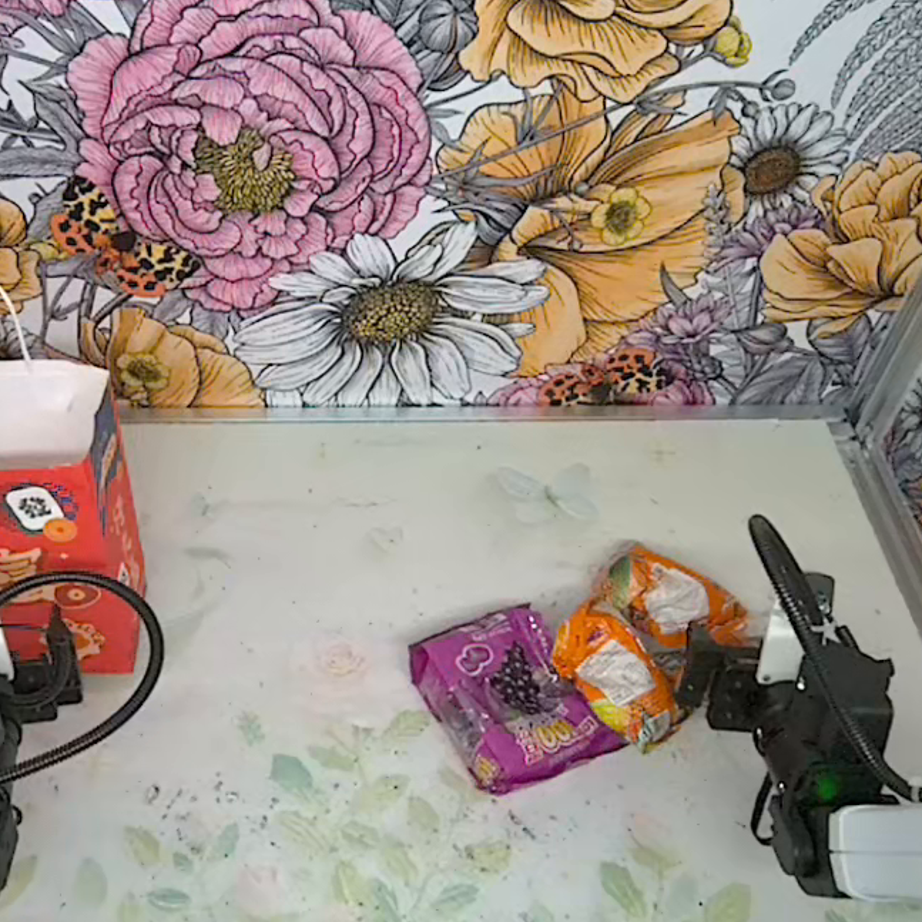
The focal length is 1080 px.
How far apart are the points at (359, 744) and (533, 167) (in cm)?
57.2
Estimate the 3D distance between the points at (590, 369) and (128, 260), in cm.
53.2
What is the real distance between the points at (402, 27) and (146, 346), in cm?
44.3
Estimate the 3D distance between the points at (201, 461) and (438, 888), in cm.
54.4
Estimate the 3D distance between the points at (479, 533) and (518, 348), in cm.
22.8
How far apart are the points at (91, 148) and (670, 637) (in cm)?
70.5
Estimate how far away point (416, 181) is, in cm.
105.0
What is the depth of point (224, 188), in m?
1.055
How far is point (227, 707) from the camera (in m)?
1.005
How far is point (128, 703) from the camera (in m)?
0.740
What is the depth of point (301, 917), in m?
0.876
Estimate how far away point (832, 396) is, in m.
1.273
